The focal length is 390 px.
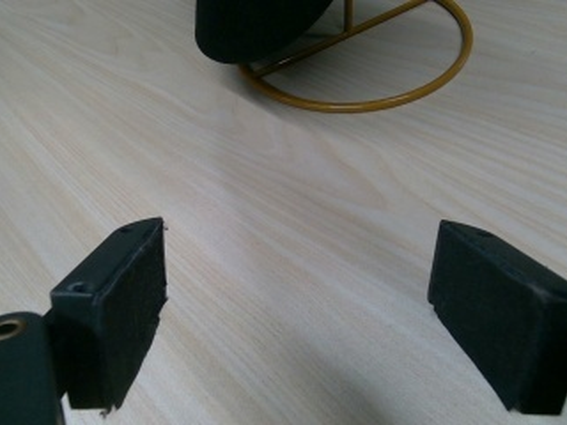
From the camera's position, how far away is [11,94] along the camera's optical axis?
10.83 inches

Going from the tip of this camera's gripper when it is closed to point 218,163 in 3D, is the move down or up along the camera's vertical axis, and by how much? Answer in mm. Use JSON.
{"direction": "up", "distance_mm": 34}

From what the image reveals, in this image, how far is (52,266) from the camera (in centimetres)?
18.6

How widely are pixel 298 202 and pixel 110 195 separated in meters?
0.105

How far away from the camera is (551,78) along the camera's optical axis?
9.01 inches

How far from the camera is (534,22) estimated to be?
261 millimetres

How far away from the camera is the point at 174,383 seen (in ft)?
0.491

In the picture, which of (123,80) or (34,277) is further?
(123,80)

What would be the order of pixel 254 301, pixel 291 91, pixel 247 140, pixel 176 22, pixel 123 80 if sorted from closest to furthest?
1. pixel 254 301
2. pixel 247 140
3. pixel 291 91
4. pixel 123 80
5. pixel 176 22

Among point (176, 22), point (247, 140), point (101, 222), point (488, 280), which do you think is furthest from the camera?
point (176, 22)

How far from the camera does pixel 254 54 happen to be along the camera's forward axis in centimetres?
18.7

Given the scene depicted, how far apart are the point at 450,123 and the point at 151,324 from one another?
19.4 cm

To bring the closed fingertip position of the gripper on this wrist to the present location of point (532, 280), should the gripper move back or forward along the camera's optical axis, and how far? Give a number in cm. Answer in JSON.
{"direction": "back", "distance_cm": 4.3}

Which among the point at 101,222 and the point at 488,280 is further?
the point at 101,222

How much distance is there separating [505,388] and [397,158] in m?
0.146

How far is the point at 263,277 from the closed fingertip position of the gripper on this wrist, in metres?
0.065

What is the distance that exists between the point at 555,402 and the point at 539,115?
0.621ft

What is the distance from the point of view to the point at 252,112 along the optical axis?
23.7 cm

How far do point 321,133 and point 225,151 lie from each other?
5.6 cm

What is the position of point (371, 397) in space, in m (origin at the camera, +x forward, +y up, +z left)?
(0.142, -0.067, -0.032)

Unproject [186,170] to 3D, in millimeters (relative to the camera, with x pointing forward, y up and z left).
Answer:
(214, 24, 55)

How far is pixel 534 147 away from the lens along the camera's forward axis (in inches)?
7.95

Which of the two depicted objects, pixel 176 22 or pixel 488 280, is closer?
pixel 488 280

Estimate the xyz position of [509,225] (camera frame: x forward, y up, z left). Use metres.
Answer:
(0.177, -0.006, -0.100)

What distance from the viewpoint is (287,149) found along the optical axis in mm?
217

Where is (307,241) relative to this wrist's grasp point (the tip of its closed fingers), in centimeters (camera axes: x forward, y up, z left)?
(6.9, -0.7, -0.9)

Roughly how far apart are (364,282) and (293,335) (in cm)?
3.8
